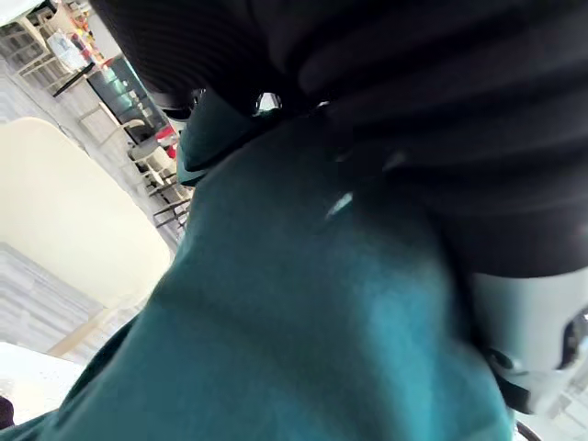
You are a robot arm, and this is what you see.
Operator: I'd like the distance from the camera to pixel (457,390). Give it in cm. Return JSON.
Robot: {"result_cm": 7.0}
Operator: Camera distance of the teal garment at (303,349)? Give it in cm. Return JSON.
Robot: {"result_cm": 6.6}
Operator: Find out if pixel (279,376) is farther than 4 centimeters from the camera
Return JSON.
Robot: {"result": true}
